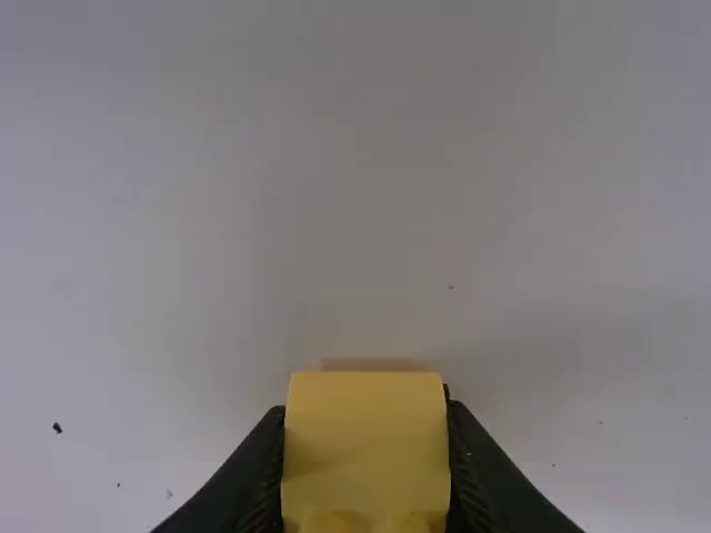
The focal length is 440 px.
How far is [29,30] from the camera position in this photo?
0.236 ft

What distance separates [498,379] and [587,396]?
0.023m

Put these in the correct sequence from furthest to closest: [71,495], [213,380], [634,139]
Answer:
[71,495] → [213,380] → [634,139]

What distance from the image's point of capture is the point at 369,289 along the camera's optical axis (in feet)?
0.302

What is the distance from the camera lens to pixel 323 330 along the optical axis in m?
0.097

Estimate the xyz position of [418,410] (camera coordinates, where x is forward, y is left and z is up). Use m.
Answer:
(0.081, -0.010, -0.026)

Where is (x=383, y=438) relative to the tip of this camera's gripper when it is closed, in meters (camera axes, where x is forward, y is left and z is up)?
(-0.015, -0.003, 0.004)

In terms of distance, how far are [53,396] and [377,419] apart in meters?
0.085

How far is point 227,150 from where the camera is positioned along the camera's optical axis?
0.080m

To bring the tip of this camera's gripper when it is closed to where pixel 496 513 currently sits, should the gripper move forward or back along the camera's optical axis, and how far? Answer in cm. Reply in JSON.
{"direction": "back", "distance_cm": 3.8}

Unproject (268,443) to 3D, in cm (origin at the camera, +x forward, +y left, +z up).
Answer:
(7.4, 1.7, -3.0)

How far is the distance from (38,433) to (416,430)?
4.05 inches

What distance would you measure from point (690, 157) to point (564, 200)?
0.023m

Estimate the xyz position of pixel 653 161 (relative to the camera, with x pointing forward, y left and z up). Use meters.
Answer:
(0.079, -0.053, 0.020)

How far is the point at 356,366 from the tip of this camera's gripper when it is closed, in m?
0.014

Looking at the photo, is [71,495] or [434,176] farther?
[71,495]

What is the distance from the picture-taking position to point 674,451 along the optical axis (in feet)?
0.362

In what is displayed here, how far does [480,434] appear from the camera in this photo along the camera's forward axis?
0.250 feet

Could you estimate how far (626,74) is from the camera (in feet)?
0.237

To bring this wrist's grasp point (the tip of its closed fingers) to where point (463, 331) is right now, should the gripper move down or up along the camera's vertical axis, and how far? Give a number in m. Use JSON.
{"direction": "up", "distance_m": 0.021}

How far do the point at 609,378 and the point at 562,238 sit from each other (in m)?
0.039

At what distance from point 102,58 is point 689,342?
13.0 cm

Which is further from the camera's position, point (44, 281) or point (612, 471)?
point (612, 471)

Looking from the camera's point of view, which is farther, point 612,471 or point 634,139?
point 612,471

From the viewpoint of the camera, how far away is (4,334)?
0.100m

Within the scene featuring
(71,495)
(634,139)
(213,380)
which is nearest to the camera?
(634,139)

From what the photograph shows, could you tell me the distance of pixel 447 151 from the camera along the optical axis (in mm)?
79
